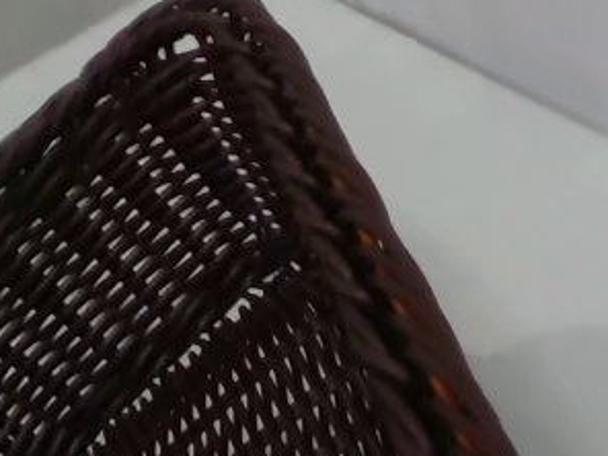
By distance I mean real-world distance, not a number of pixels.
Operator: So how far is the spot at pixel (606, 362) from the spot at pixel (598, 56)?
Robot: 132 mm or so.
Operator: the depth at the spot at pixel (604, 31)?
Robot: 512 mm or so.
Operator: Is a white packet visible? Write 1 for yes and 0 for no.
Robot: 0
